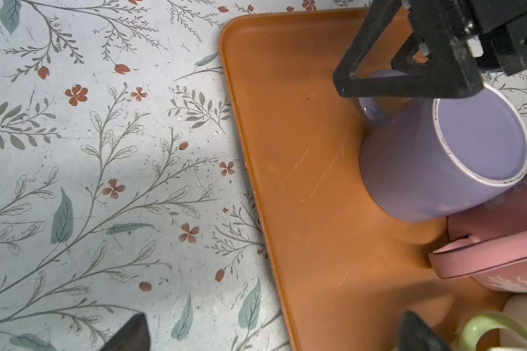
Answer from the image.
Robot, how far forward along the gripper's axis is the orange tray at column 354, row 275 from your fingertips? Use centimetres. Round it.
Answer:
11 cm.
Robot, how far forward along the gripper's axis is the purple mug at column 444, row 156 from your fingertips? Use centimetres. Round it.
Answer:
11 cm.
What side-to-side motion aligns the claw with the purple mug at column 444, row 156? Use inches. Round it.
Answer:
4 in right.
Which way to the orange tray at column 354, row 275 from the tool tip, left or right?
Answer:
Right.
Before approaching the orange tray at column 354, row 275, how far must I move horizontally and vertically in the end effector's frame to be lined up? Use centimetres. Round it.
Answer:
6 cm right and 10 cm down.
